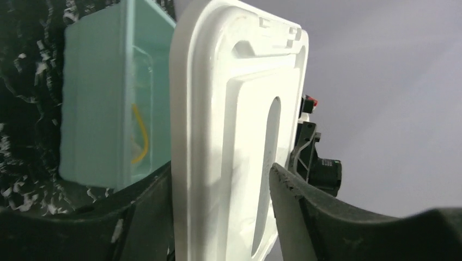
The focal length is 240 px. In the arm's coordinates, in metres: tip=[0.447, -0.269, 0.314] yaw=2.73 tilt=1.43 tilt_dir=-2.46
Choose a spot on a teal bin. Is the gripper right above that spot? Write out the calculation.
Teal bin: pixel (116, 99)
Spot straight below the gripper: (223, 160)
Offset right in the image ≈ 0.086 m, ignoring height (the point only appears left of the landing spot because of the viewpoint)
Offset up in the image ≈ 0.086 m
Image right, in the arm's axes = (cos(yaw), sin(yaw)) = (cos(2.73), sin(2.73)) = (-0.916, 0.400)
Image up, in the arm's axes = (-sin(yaw), cos(yaw)) = (-0.400, -0.916)
Move = offset right × image right + offset up × image up = 0.086 × (-0.916, 0.400) + 0.086 × (-0.400, -0.916) = (-0.113, -0.044) m
Goal = tip + move = (0.447, -0.269) + (-0.113, -0.044) = (0.334, -0.313) m
Length of the move = √((-0.113)² + (-0.044)²) = 0.121 m
Lined up (within 0.02 m)? 0.121 ≥ 0.02, so no
